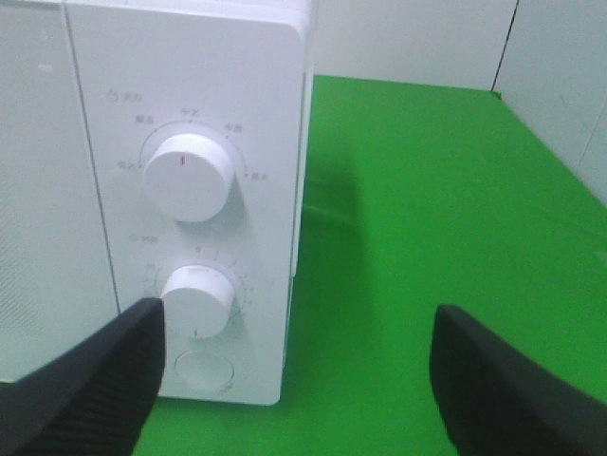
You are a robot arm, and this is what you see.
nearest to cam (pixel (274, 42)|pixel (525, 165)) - Pixel (274, 42).
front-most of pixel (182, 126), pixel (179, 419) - Pixel (182, 126).
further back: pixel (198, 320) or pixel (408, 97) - Pixel (408, 97).
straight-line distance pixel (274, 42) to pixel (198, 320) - 14 cm.
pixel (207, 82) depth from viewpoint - 19 cm.
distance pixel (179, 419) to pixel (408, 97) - 72 cm.
